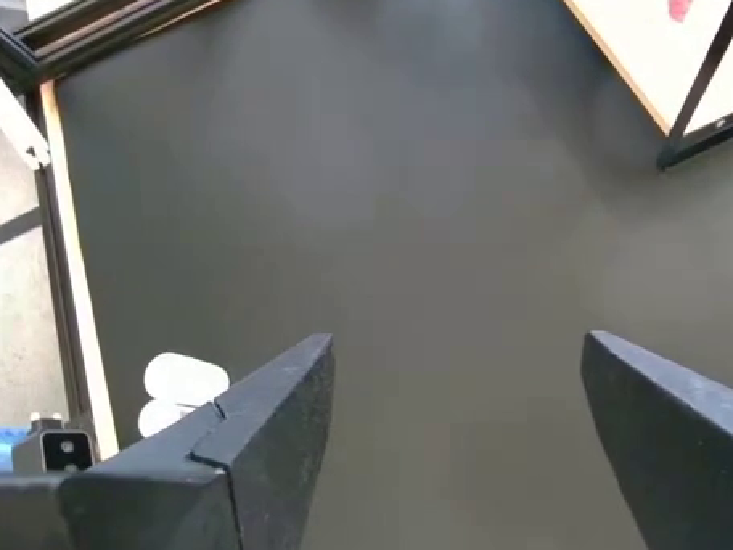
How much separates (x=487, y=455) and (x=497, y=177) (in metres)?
0.221

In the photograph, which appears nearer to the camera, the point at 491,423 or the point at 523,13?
the point at 491,423

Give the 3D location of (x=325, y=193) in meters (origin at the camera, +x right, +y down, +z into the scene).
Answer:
(-0.035, -0.072, 0.469)

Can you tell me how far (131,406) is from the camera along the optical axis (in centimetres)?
45.1

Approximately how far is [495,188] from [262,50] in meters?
0.294

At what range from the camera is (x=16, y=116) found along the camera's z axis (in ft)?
1.852

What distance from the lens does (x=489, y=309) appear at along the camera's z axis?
393 millimetres

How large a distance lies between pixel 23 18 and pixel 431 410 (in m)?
0.611

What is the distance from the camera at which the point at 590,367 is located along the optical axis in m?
0.103

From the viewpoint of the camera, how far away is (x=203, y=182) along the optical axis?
51.1 centimetres

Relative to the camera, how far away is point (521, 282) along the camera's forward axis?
0.393 metres

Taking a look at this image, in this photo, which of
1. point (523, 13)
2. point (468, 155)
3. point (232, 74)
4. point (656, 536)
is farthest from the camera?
point (232, 74)

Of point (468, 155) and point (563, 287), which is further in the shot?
point (468, 155)

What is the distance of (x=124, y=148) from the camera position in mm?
553

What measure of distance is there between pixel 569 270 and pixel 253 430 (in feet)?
1.185

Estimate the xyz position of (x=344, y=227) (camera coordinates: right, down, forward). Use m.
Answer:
(-0.017, -0.040, 0.452)

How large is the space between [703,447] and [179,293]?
18.03 inches

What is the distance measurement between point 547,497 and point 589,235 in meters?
0.194

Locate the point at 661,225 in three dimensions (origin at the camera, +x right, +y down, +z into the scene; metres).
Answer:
(0.225, -0.037, 0.376)

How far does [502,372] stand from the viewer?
375 millimetres

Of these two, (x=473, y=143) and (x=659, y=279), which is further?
(x=473, y=143)

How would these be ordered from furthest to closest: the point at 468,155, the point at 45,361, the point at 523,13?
the point at 45,361 > the point at 523,13 > the point at 468,155

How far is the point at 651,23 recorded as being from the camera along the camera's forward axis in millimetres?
385
